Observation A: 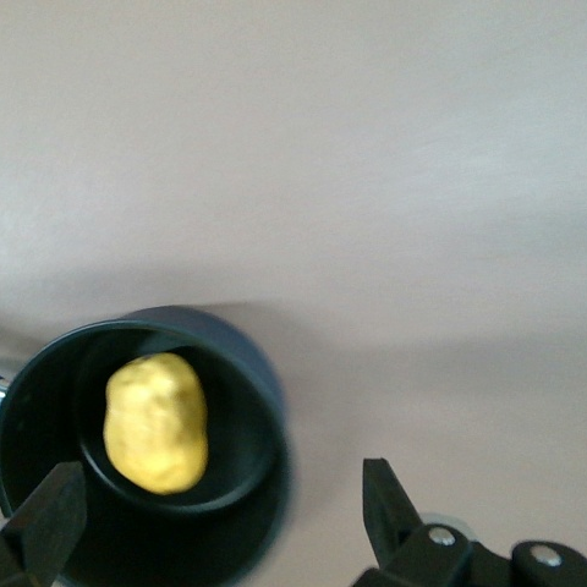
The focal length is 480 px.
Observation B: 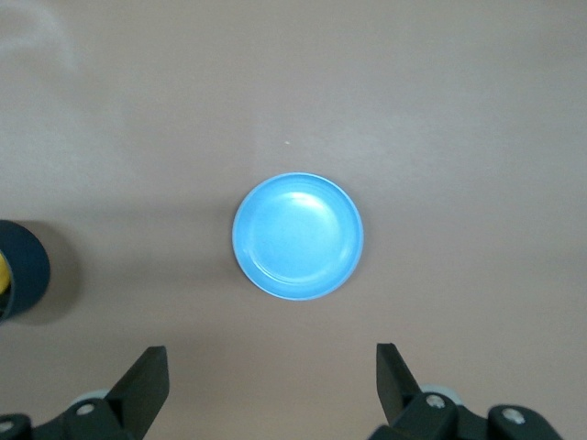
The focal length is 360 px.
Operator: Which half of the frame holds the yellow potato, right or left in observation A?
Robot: left
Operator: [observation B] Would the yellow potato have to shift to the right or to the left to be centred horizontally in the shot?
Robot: right
